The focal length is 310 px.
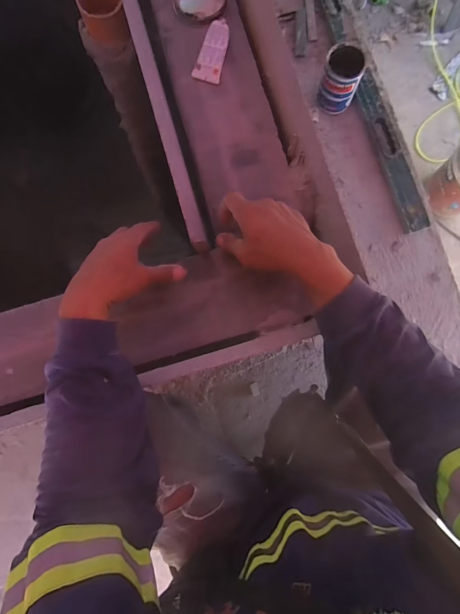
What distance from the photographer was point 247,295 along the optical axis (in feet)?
1.549

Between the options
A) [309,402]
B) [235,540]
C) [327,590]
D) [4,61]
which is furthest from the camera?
[4,61]

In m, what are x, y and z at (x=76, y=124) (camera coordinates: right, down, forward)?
(-0.777, -0.920, 1.566)

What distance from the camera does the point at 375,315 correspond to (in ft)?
1.113

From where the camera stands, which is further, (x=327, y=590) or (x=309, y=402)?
(x=309, y=402)

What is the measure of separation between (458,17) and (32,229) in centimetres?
259.9

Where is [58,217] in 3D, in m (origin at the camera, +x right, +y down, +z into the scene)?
(-0.990, -0.516, 1.791)

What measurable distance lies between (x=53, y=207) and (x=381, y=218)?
1.715 metres

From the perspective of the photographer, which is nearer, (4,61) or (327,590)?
(327,590)

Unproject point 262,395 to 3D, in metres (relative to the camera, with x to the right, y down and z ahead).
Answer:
(0.086, 0.230, 0.809)

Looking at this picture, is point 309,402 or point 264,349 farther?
point 309,402

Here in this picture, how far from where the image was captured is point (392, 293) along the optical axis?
0.820 metres

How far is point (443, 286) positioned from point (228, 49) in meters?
0.734

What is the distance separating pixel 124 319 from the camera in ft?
1.510

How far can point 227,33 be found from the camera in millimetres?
498

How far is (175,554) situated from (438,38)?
2.569m

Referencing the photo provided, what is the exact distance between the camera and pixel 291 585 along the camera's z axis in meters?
0.259

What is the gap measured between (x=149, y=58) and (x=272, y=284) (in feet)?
1.268

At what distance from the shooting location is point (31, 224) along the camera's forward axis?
67.47 inches

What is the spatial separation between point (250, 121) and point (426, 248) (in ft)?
1.995

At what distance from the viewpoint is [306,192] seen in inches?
18.42

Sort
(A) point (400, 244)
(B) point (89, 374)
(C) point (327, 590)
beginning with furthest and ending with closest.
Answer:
(A) point (400, 244)
(B) point (89, 374)
(C) point (327, 590)

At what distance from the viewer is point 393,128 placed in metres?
0.844
